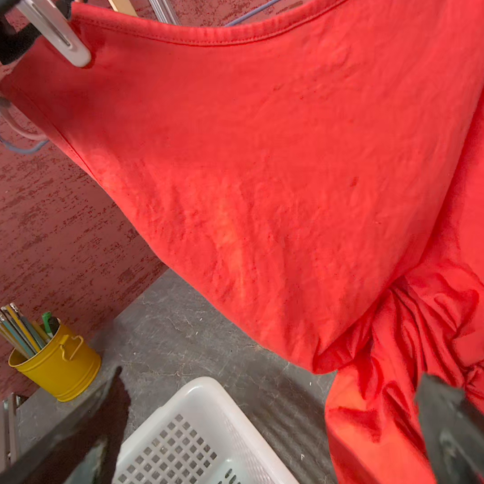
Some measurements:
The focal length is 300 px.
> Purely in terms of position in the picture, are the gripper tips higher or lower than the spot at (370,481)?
higher
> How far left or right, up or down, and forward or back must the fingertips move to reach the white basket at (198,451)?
left by 8.6 cm; down by 29.7 cm; forward by 14.5 cm
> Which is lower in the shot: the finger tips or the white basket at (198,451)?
the white basket at (198,451)
